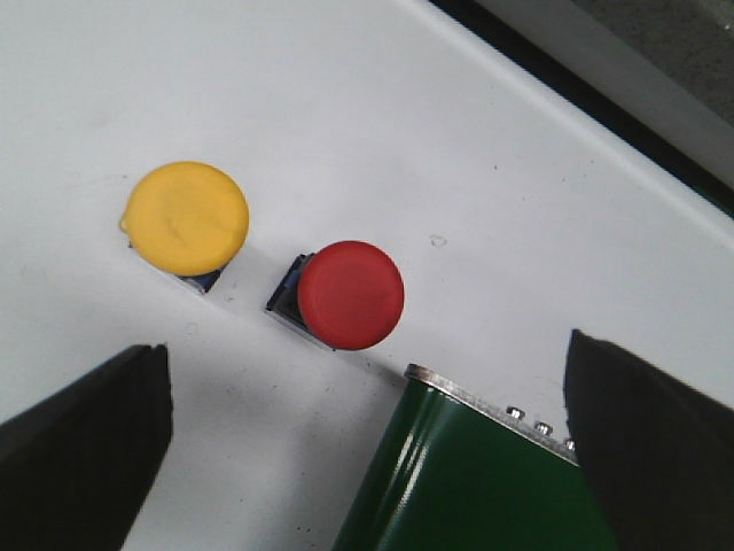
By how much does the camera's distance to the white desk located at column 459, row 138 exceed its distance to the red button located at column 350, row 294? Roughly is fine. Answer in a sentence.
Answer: The white desk located at column 459, row 138 is more remote from the camera than the red button located at column 350, row 294 by 11 cm.
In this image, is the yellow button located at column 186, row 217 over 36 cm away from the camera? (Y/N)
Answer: N
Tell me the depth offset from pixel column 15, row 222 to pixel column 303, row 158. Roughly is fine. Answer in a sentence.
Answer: From the camera, pixel column 303, row 158 is more distant than pixel column 15, row 222 by 4 cm.
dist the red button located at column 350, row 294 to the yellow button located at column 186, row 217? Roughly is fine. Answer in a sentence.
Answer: Going straight from the red button located at column 350, row 294 to the yellow button located at column 186, row 217 covers 6 cm.
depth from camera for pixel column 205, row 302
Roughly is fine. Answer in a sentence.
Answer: Measured from the camera, pixel column 205, row 302 is 25 cm away.
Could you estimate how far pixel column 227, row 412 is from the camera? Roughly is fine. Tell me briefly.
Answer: Pixel column 227, row 412 is at a depth of 25 cm.
